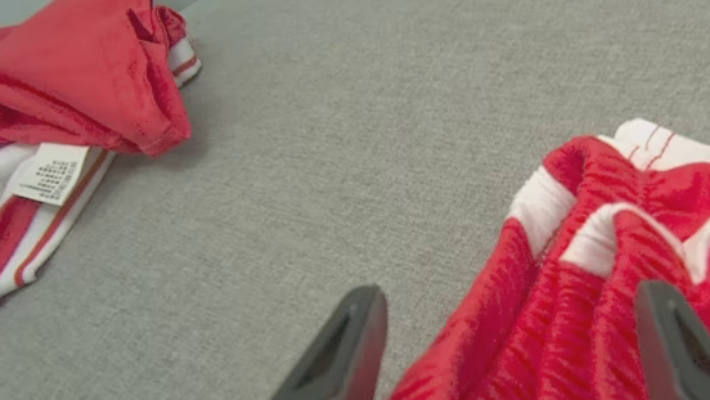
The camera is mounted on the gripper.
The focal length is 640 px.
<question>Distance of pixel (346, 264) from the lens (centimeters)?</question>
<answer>21.2 centimeters.</answer>
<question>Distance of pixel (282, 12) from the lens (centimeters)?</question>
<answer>40.7 centimeters.</answer>
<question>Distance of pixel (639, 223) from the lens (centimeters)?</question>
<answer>11.9 centimeters.</answer>
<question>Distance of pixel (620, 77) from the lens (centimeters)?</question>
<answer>21.5 centimeters.</answer>
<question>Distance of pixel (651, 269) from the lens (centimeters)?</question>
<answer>11.3 centimeters.</answer>
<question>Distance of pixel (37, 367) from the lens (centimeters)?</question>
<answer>25.9 centimeters.</answer>
